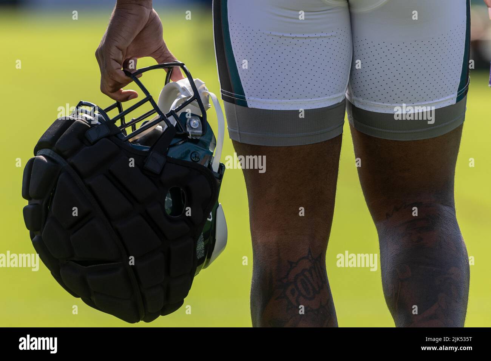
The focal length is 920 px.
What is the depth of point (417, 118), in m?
1.409
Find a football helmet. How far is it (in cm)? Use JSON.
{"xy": [130, 199], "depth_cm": 130.5}
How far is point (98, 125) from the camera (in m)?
1.315
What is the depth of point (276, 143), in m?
1.381
